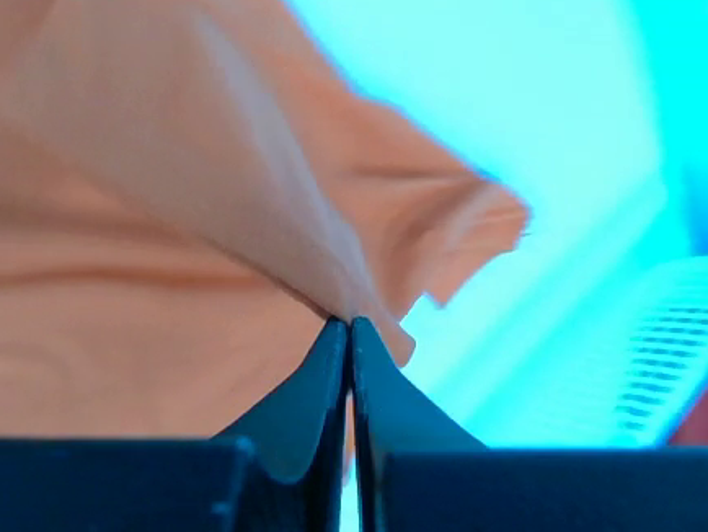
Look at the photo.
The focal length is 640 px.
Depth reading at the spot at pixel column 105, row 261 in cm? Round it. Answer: 26 centimeters
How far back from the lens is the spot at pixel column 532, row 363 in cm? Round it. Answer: 44 centimeters
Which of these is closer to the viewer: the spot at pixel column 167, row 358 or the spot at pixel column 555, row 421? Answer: The spot at pixel column 167, row 358
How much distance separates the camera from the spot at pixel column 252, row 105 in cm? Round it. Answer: 28 centimeters
